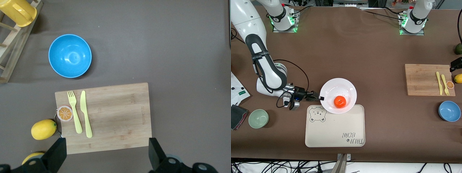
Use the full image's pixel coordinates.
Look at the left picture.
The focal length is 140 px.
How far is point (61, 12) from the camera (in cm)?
47.0
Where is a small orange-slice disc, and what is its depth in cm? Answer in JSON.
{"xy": [65, 113], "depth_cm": 49.3}
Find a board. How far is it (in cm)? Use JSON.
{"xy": [115, 115], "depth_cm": 50.2}
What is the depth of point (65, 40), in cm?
44.4
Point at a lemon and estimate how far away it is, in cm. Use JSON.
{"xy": [43, 129], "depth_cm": 46.0}
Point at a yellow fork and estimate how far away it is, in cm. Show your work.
Pixel: (75, 113)
Edge pixels: (70, 90), (80, 133)
Size in pixels = √((80 − 70)² + (133 − 90)²) = 44 px
Actual size ≈ 15.7 cm
Depth = focal length × actual size ÷ size in pixels = 140 × 15.7 ÷ 44 = 50.0 cm
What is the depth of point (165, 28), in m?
0.484
